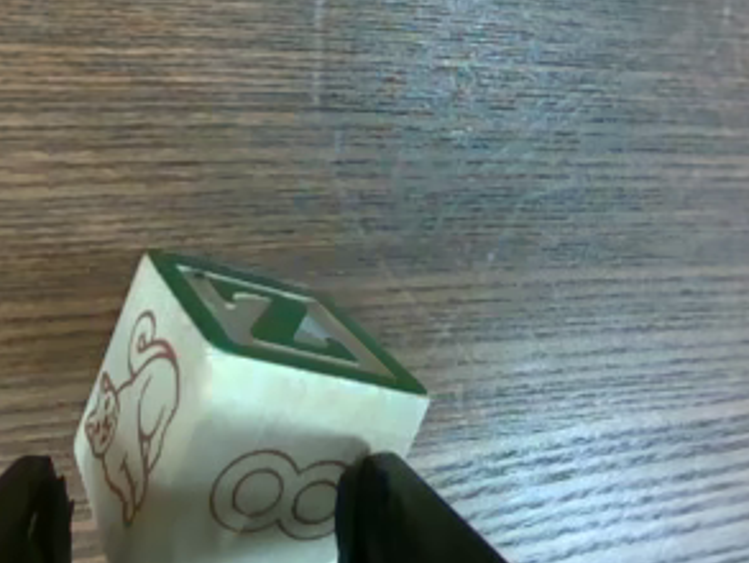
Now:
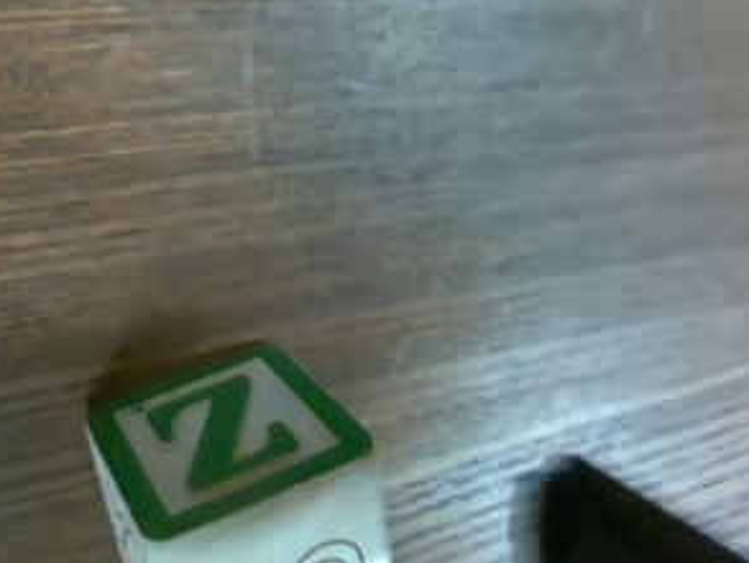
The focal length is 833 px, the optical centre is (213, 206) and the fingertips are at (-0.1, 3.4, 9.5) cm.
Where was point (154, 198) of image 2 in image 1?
[212, 131]
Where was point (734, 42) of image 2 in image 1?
out of view
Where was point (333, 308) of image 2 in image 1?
[382, 269]
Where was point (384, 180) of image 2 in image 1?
[444, 143]
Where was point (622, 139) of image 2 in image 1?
[692, 131]
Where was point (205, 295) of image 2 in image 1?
[255, 238]
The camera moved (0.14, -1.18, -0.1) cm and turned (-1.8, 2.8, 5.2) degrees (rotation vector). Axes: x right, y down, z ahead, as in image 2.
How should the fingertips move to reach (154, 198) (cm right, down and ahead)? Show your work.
Match in image 1: (212, 131)
Lens distortion: small
Corrected for the turn = (212, 131) rotated by (1.8, -2.8, -5.2) degrees = (163, 107)
Shift in y = 107 − 198 = -91 px
Pixels from centre = 107 − 206 = -99 px
Depth = (focal length × move down − pixels from centre × move ahead) / shift = (833 × (-1.18) − (-99) × (-0.1)) / (-91) = (-982.94 − 9.9) / (-91) = -992.84 / (-91) = 10.9 cm
Right of the camera = (x − centre x) × depth / focal length = (154 − 213) × 10.9 / 833 = -0.8 cm
Down from the camera = (y − centre y) × depth / focal length = (198 − 206) × 10.9 / 833 = -0.1 cm
From the fingertips = (right, down, depth) − fingertips = (-0.8, -0.1, 10.9) − (-0.1, 3.4, 9.5) = (-0.7, -3.5, 1.4) cm
Between the fingers? no
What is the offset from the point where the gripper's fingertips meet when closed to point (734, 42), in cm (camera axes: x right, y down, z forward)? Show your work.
Match in image 1: out of view, so can't triangulate
Depth by eye ≈ 14.1 cm
Right of the camera = (x − centre x) × depth / focal length = (734 − 213) × 14.1 / 833 = 8.8 cm
Down from the camera = (y − centre y) × depth / focal length = (42 − 206) × 14.1 / 833 = -2.8 cm
From the fingertips = (right, down, depth) − fingertips = (8.8, -2.8, 14.1) − (-0.1, 3.4, 9.5) = (8.9, -6.2, 4.6) cm
Between the fingers? no
